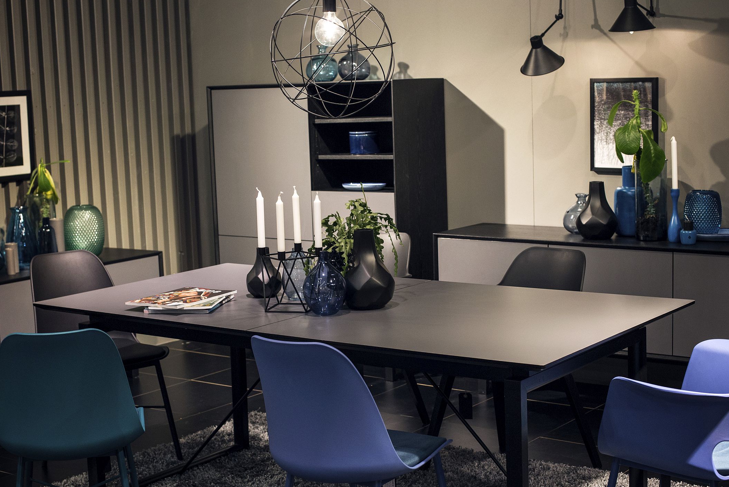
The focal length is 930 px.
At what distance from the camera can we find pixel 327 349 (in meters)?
2.49

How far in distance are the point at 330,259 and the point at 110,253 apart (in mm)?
2904

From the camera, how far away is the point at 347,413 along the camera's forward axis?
8.40ft

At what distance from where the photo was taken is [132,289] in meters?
4.03

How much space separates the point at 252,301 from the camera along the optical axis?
12.1ft

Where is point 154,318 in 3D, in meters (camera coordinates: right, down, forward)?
(-0.77, 0.28, 3.39)

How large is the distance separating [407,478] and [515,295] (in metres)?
0.88

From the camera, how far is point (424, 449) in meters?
2.76

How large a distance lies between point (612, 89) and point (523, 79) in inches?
22.7

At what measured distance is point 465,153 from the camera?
593cm

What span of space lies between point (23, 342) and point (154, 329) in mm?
615

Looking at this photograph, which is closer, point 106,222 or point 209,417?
point 209,417

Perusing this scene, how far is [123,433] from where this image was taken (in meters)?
3.03

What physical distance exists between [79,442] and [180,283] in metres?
1.19

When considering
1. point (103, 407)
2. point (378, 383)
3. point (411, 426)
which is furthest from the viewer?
point (378, 383)

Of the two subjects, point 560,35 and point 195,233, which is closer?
point 560,35

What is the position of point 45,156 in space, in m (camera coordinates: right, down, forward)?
(-2.05, -0.56, 5.95)

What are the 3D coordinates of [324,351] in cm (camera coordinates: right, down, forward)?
(-11, 29, 250)

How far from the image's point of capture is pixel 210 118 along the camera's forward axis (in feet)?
21.5

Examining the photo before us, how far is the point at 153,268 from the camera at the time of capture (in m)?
5.99

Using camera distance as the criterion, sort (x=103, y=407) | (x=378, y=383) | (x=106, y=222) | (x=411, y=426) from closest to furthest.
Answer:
1. (x=103, y=407)
2. (x=411, y=426)
3. (x=378, y=383)
4. (x=106, y=222)

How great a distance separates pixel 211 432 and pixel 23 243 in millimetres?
1859

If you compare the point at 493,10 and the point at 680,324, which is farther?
the point at 493,10
